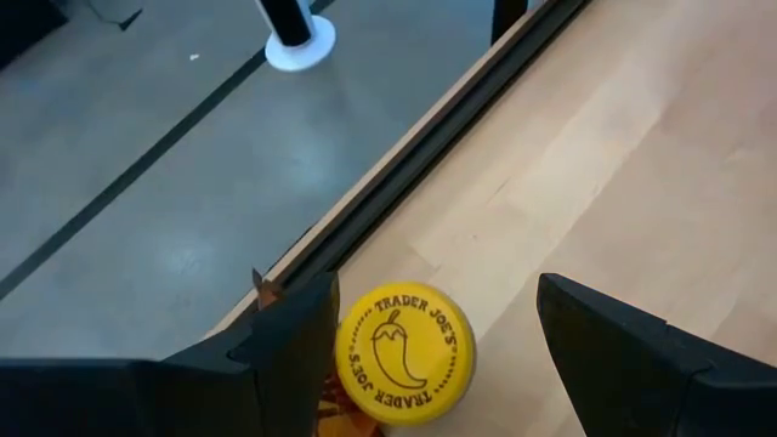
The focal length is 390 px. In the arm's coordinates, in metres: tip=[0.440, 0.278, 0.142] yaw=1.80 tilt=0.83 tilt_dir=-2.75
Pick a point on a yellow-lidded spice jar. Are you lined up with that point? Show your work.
Yellow-lidded spice jar: pixel (404, 356)
Where the gripper would land, going straight down: (436, 314)
Offset right in the picture ≈ -0.011 m
Offset up in the picture ≈ -0.013 m
Picture right, in the arm's axes = (cos(yaw), sin(yaw)) = (cos(1.80), sin(1.80)) = (-0.227, 0.974)
Picture up, in the arm's axes = (-sin(yaw), cos(yaw)) = (-0.974, -0.227)
Move = offset right × picture right + offset up × picture up = -0.011 × (-0.227, 0.974) + (-0.013) × (-0.974, -0.227) = (0.015, -0.008) m
Target = tip + move = (0.440, 0.278) + (0.015, -0.008) = (0.455, 0.270) m
Distance to move = √(0.015² + (-0.008)²) = 0.017 m
Lined up (within 0.02 m)? 0.017 < 0.02, so yes
